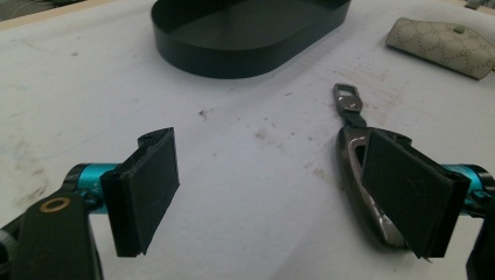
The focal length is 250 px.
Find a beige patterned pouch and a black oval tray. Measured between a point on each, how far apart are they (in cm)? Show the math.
Beige patterned pouch: pixel (447, 43), depth ≈ 27.3 cm
Black oval tray: pixel (225, 39), depth ≈ 29.2 cm
Gap across the image ≈ 24.3 cm
Depth gap = 29.2 - 27.3 = 1.9 cm
Straight-line distance = sqrt(gap across the image^2 + depth gap^2) = sqrt(24.3^2 + 1.9^2) = 24.4 cm
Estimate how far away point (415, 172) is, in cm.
7.5
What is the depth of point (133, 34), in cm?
28.4
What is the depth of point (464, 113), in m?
0.23
